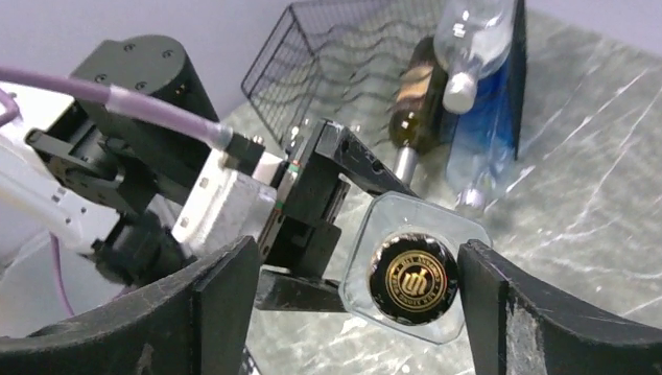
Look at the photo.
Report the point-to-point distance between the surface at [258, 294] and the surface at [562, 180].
46 centimeters
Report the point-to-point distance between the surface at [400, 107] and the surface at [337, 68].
27 centimeters
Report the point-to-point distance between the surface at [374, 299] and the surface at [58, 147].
28 centimeters
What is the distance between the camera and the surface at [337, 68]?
86 centimeters
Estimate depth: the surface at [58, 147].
33 centimeters
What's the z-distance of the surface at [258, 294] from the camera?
25 centimeters
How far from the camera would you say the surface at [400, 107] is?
62 centimeters
